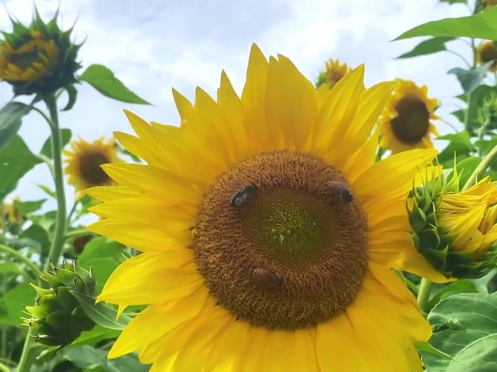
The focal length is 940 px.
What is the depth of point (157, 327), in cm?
48.1
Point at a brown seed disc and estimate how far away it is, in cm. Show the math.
Location: (282, 241)
Edges: (246, 160), (318, 323)
Span in pixels = √((318 − 246)² + (323 − 160)²) = 178 px
Actual span ≈ 9.5 cm
Distance from the camera = focal length × actual span ÷ span in pixels = 940 × 9.5 ÷ 178 = 50.2 cm
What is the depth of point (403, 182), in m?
0.490
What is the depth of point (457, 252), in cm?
46.2
